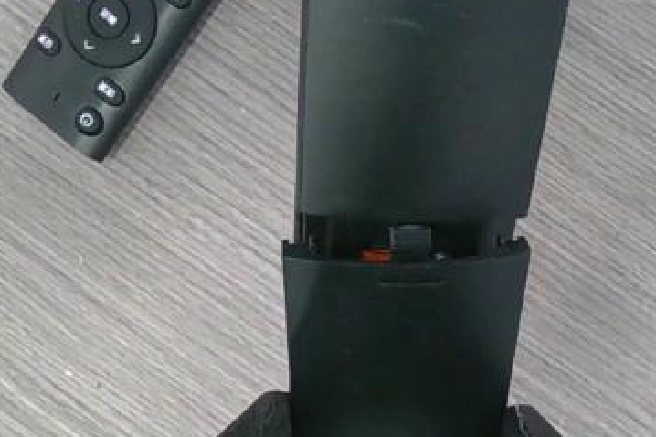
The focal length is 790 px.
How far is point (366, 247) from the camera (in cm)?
12.4
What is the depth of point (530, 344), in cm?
25.3
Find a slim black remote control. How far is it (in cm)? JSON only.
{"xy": [423, 55], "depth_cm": 10.8}
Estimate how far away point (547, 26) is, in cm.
11.0
